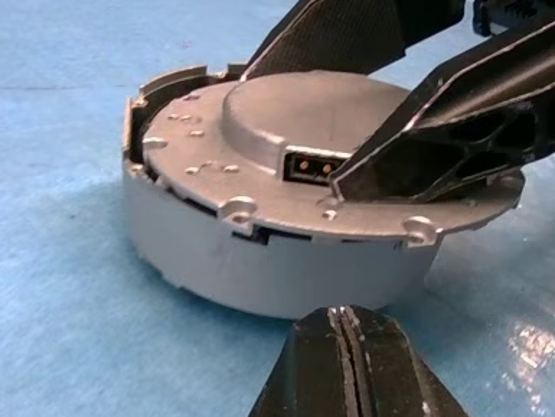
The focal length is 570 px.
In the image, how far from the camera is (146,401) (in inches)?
4.61

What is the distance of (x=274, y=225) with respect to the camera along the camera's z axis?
0.111m

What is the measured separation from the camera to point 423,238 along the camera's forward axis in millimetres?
110

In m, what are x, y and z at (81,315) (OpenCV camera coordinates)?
(-0.046, 0.025, 0.133)

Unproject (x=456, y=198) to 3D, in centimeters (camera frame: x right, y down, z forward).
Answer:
(3.8, -0.2, 12.0)

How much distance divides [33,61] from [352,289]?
0.184m

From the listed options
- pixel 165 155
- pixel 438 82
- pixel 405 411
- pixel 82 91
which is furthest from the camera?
pixel 82 91

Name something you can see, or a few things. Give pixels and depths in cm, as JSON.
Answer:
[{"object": "motor housing", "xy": [258, 266], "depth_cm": 11.9}]

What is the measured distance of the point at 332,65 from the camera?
166 mm

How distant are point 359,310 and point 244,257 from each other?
0.038 meters

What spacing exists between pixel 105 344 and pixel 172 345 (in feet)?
0.049

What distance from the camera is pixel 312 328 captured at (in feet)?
0.266

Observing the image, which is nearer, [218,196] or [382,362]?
[382,362]

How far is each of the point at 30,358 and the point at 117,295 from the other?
0.086 feet

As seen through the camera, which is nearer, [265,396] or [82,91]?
[265,396]

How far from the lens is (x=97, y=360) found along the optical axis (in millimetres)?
123

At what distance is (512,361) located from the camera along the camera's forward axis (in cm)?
15.0

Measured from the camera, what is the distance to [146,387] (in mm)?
120
